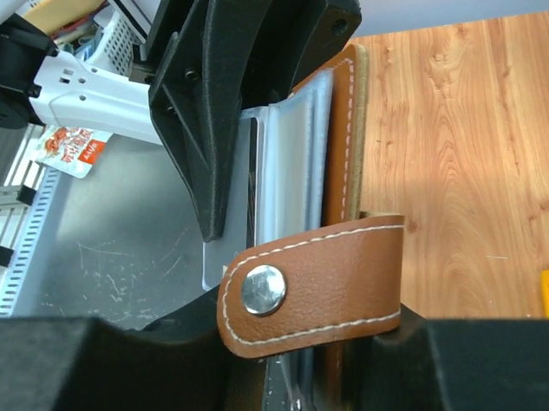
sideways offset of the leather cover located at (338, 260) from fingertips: right: 0.9 cm
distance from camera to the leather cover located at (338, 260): 6.8 cm
